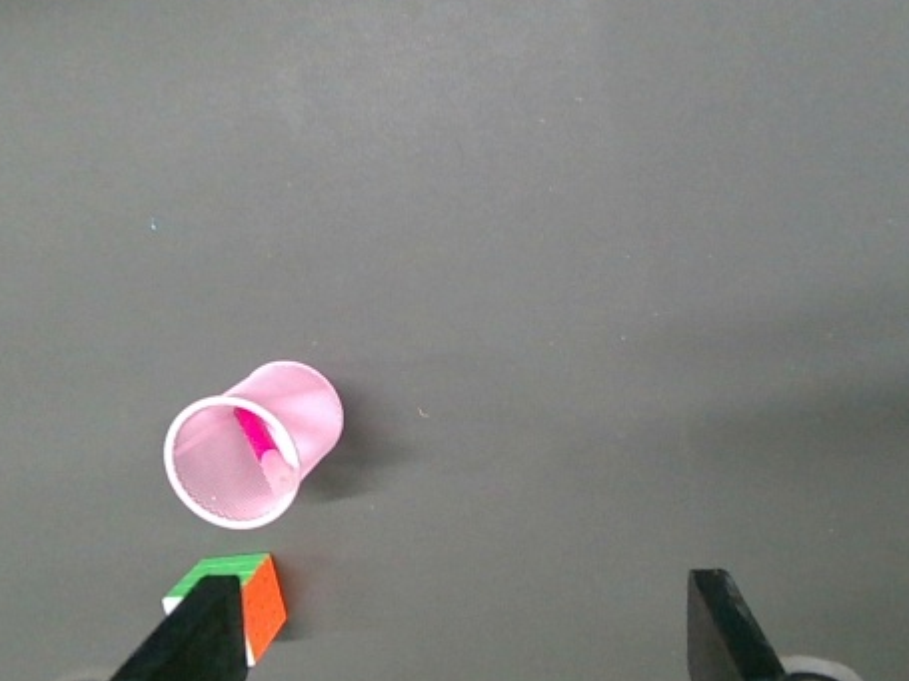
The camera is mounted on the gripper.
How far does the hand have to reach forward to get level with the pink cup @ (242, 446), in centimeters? 38.6
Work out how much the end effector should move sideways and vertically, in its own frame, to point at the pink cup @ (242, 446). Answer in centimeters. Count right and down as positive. (-18.8, 5.5)
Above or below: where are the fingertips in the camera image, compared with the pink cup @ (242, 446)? below
